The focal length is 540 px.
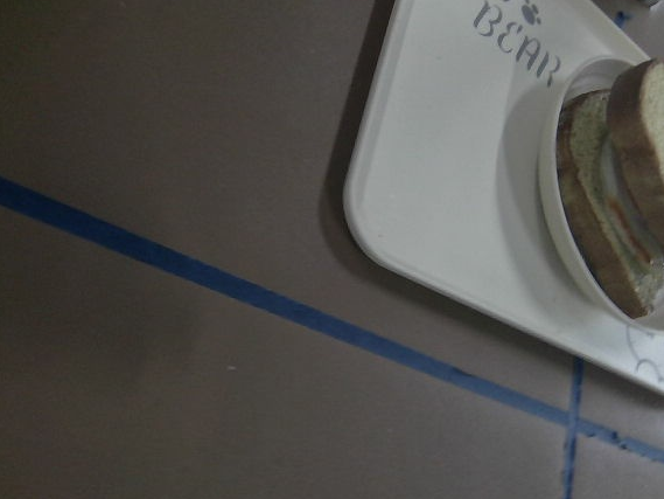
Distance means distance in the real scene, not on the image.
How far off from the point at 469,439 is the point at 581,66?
9.87 inches

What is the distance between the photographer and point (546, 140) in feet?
1.124

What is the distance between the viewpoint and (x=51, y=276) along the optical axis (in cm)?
19.8

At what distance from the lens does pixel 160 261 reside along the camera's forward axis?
0.219 meters

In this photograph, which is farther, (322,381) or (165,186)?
(322,381)

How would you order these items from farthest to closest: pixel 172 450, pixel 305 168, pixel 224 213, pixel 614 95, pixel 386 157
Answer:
pixel 614 95 > pixel 386 157 > pixel 305 168 > pixel 224 213 > pixel 172 450

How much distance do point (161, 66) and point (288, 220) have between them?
85 millimetres

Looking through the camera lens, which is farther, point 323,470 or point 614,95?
point 614,95

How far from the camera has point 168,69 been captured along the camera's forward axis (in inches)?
9.08

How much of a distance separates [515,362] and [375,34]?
20.7cm

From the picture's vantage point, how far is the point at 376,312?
0.276m

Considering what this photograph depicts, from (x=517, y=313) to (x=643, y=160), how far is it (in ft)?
0.393

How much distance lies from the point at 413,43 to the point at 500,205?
0.356 feet

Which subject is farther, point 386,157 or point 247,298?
point 386,157

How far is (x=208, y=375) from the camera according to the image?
0.740 feet

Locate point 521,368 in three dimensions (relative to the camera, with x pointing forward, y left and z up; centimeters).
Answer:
(33.2, -11.6, -7.3)

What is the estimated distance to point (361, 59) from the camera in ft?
0.946

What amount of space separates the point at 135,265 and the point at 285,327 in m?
0.071

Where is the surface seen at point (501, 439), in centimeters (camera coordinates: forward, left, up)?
(31.6, -9.9, -11.2)

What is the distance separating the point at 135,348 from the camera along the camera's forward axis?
0.211 metres

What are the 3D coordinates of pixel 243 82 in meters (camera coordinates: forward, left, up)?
(0.248, 0.040, 0.075)

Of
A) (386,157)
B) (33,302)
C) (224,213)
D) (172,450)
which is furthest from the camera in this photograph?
(386,157)

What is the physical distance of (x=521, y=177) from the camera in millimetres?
350
